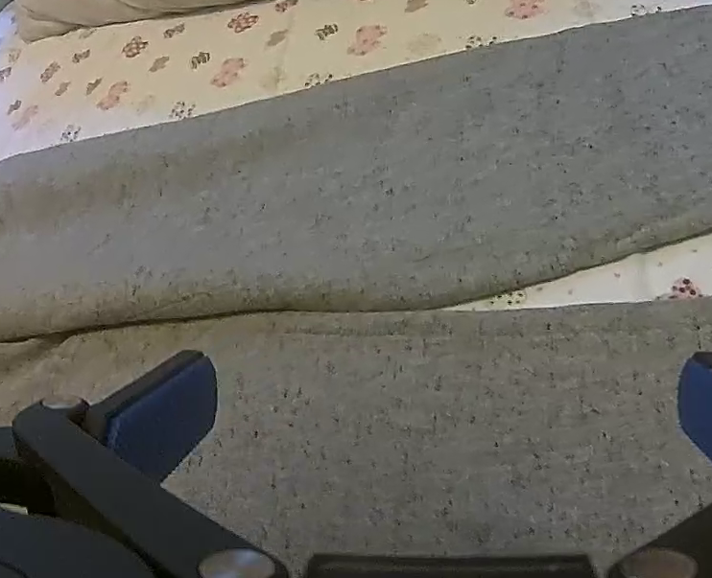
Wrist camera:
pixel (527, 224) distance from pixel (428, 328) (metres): 0.071
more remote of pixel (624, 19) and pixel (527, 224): pixel (624, 19)
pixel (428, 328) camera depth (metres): 0.310
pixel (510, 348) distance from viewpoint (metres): 0.291
